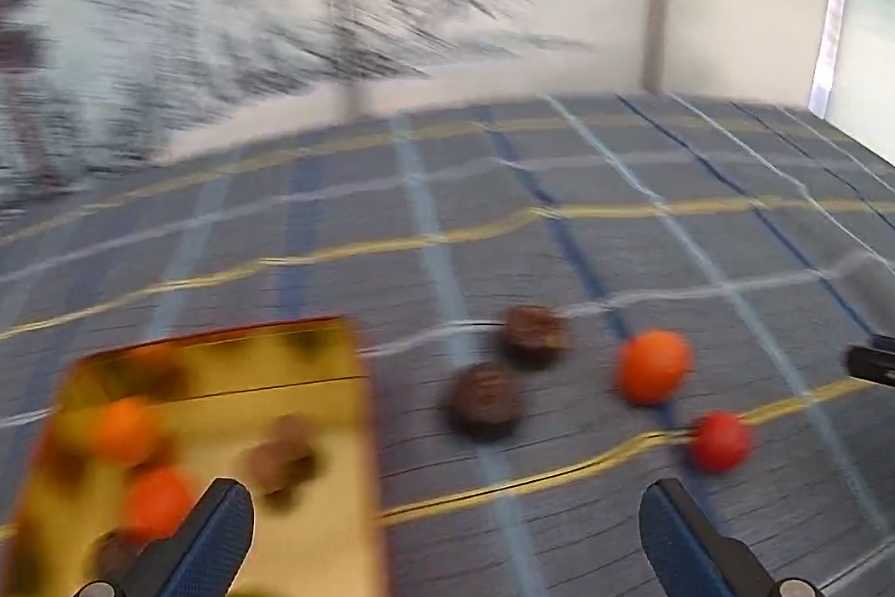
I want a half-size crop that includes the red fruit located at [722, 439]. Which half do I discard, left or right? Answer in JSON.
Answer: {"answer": "left"}
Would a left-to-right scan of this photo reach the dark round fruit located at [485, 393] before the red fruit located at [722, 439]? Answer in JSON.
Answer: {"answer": "yes"}
